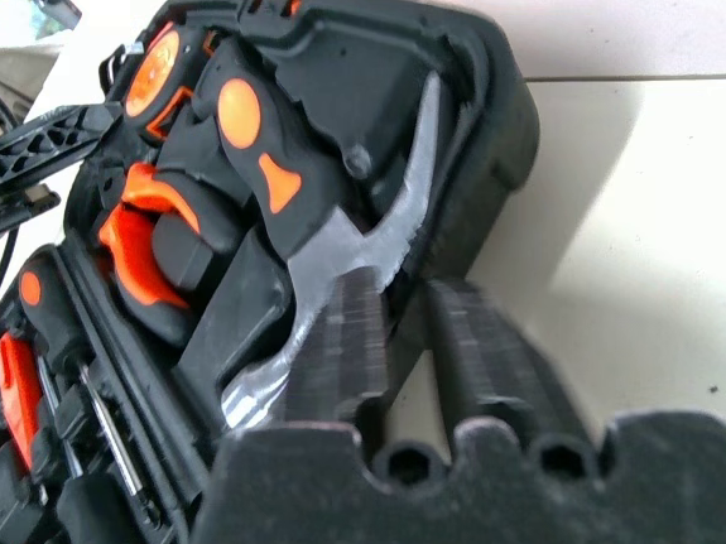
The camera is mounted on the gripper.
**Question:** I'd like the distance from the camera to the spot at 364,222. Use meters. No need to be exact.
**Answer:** Maybe 0.14 m.

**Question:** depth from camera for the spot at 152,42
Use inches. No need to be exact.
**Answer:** 10 in or so.

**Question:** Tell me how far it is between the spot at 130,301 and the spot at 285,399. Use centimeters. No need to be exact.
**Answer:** Best guess: 15 cm.

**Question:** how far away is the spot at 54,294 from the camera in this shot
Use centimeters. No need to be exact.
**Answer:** The spot at 54,294 sits about 23 cm away.

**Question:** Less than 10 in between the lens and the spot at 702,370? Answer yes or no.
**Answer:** Yes.

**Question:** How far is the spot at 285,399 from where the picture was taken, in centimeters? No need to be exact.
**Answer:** Estimated at 7 cm.

